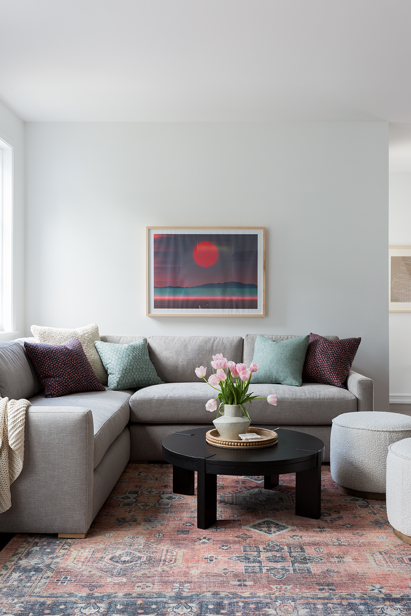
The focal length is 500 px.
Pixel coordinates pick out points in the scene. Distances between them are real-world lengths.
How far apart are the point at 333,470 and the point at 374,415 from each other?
42cm

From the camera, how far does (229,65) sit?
3.49 meters

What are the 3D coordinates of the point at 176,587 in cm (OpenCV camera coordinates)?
(-11, 107, 190)

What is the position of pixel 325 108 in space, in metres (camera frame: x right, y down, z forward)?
(1.03, -1.72, 4.29)

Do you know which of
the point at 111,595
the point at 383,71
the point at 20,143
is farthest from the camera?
the point at 20,143

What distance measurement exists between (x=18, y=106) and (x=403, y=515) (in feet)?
13.8

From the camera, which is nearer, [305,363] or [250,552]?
[250,552]

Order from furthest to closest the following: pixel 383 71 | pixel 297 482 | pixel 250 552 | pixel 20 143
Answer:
pixel 20 143, pixel 383 71, pixel 297 482, pixel 250 552

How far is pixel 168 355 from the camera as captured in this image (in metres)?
4.15

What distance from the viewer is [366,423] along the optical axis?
281 centimetres

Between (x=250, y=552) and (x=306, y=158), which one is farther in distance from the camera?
(x=306, y=158)

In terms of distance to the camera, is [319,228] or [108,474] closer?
[108,474]

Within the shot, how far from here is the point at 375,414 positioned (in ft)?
9.82

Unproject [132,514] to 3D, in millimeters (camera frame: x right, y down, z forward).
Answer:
(-385, 1084, 2602)

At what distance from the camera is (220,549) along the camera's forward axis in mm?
2217

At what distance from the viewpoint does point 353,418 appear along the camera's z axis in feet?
9.55

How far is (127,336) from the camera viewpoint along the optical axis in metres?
4.30

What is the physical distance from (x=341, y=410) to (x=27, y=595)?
2300 mm

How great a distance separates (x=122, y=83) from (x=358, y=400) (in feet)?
9.67

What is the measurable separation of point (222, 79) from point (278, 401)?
7.90 feet

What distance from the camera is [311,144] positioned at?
15.1 feet

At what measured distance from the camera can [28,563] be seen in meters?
2.09

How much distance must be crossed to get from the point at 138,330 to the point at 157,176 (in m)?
1.45
